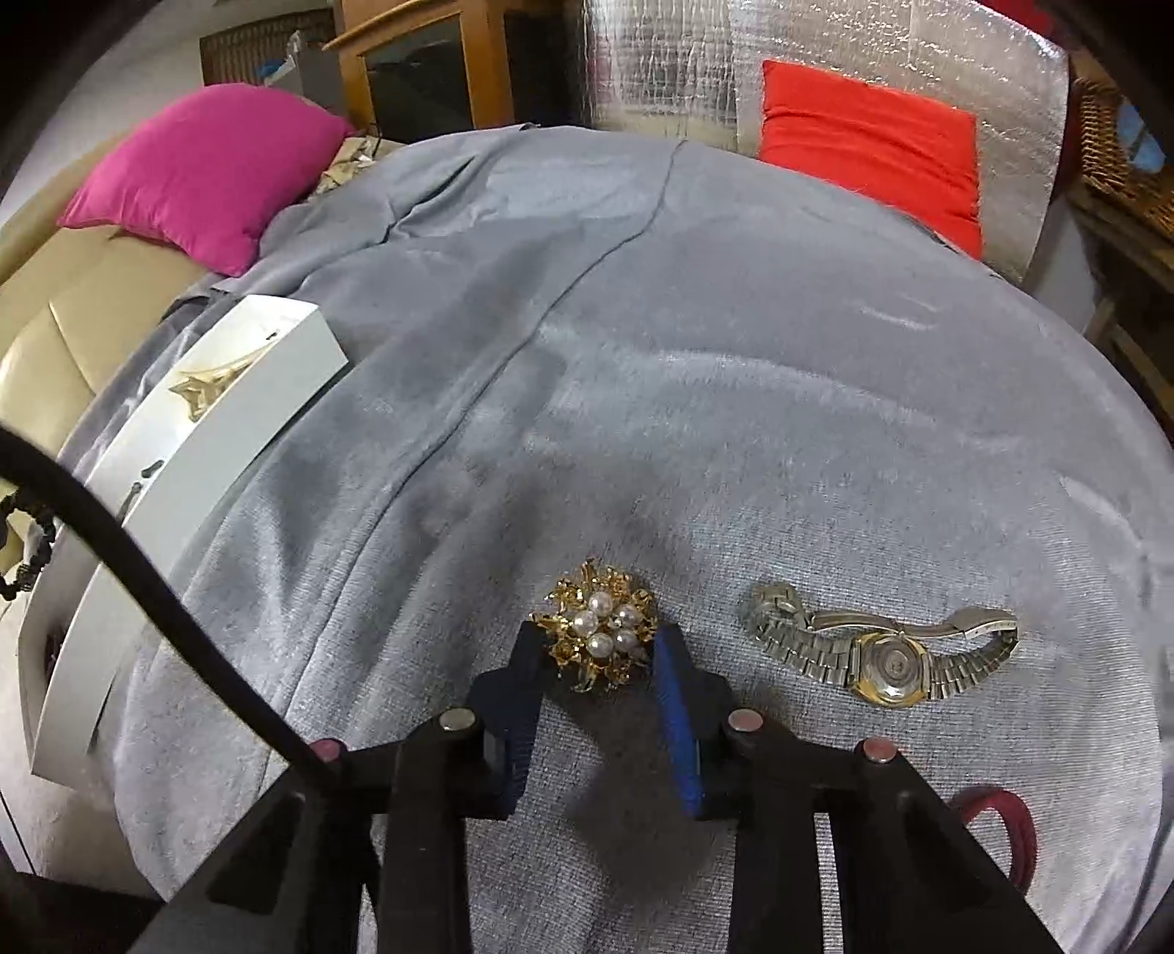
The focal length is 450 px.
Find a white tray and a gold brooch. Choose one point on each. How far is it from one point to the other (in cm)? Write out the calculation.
White tray: at (226, 435), depth ~ 16.2 cm
Gold brooch: at (601, 627), depth ~ 12.1 cm
Gap in the image plane ~ 19.4 cm
Depth gap = 16.2 - 12.1 = 4.1 cm
Total distance = sqrt(gap in the image plane**2 + depth gap**2) = sqrt(19.4**2 + 4.1**2) = 19.8 cm
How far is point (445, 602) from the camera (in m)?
0.137
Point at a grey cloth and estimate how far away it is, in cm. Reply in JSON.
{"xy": [703, 369], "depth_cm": 20.5}
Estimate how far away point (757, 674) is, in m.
0.117
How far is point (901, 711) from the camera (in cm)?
10.3
